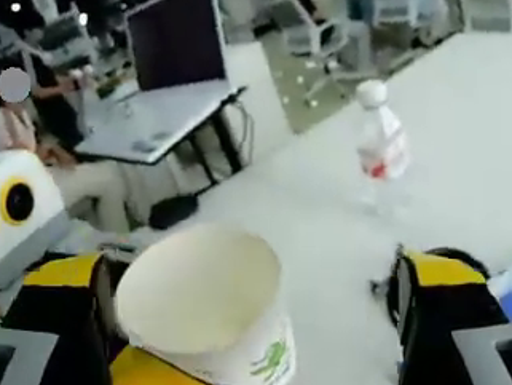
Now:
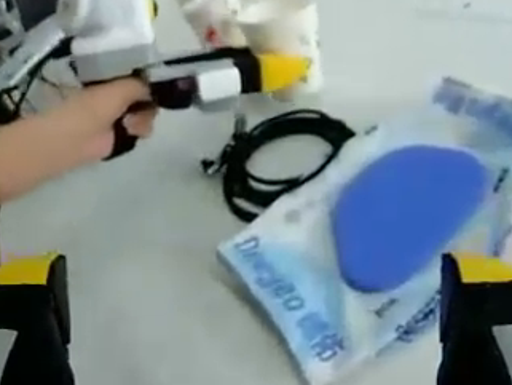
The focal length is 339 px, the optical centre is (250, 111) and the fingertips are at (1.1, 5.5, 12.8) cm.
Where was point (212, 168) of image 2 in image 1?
[379, 288]
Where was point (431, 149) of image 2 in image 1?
out of view
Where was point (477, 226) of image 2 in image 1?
out of view
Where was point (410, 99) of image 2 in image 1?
out of view
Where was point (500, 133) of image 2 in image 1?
out of view
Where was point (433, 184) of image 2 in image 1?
out of view
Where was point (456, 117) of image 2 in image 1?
out of view
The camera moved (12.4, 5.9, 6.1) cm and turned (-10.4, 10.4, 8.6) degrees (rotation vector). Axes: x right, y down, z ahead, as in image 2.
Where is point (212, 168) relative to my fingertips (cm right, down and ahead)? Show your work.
Match in image 1: (379, 288)
Lens distortion: too large to triangulate
Depth by eye ≈ 27.7 cm
Right of the camera = (x - centre x) × depth / focal length = (212 - 250) × 27.7 / 339 = -3.1 cm
Down from the camera = (y - centre y) × depth / focal length = (168 - 111) × 27.7 / 339 = 4.7 cm
Offset = (right, down, depth) - fingertips = (-3.1, 4.7, 27.7) - (1.1, 5.5, 12.8) = (-4.2, -0.8, 14.9) cm
Between the fingers? no
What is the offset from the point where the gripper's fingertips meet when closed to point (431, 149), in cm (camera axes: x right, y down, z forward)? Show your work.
Match in image 1: out of view, so can't triangulate
Depth by eye ≈ 19.6 cm
Right of the camera ≈ 11.7 cm
Down from the camera ≈ 2.4 cm
Offset = (right, down, depth) - fingertips = (11.7, 2.4, 19.6) - (1.1, 5.5, 12.8) = (10.6, -3.1, 6.8) cm
Between the fingers? no
